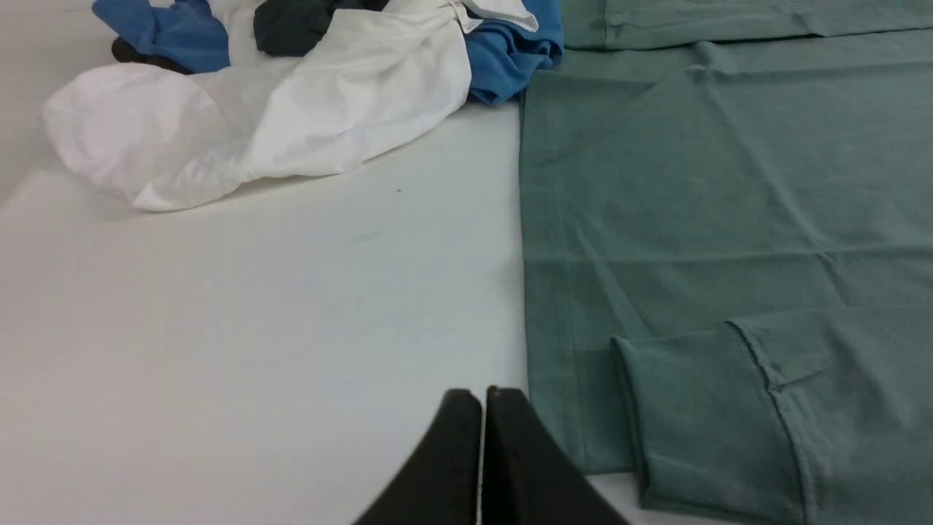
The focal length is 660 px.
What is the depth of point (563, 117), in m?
0.468
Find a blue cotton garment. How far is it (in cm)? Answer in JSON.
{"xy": [510, 52], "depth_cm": 49.9}
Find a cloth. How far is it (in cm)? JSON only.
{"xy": [166, 135], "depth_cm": 46.2}
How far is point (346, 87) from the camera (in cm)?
43.8
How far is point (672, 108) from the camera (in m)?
0.469
